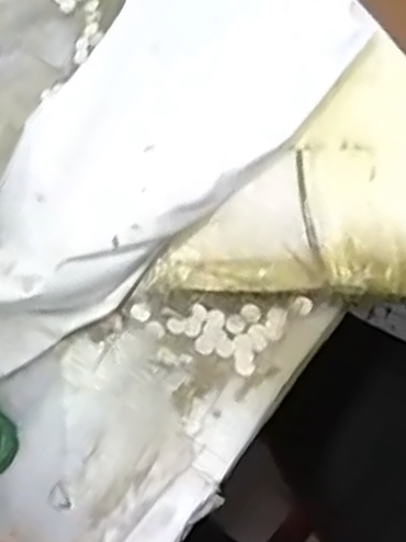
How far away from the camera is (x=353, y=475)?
0.474 meters

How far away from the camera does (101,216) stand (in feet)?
1.226

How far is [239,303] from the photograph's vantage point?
0.374m

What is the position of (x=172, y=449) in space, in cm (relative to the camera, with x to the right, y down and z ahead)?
(-1.4, 8.4, 36.1)

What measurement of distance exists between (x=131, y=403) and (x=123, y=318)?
0.134ft

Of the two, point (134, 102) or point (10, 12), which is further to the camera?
point (10, 12)

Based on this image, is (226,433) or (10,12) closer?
(226,433)

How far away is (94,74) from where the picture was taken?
16.41 inches

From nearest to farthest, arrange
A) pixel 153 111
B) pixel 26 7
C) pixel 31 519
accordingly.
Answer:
pixel 31 519
pixel 153 111
pixel 26 7

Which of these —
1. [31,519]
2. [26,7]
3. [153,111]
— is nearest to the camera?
[31,519]

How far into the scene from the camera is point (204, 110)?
0.385 m

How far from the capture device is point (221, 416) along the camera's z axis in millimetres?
363

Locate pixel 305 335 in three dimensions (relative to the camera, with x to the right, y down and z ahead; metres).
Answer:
(0.051, 0.032, 0.378)

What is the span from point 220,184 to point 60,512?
0.170 metres

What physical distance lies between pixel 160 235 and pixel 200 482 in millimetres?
117

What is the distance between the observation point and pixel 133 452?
0.359m

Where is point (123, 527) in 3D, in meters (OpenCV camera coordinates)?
(-0.037, 0.117, 0.349)

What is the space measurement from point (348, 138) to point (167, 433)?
0.575ft

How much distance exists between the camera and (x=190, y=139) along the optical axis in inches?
15.03

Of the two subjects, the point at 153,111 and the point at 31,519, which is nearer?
the point at 31,519

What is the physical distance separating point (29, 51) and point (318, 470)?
1.053 feet

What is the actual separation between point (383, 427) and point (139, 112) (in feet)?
0.794

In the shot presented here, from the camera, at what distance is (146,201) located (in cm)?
37.3
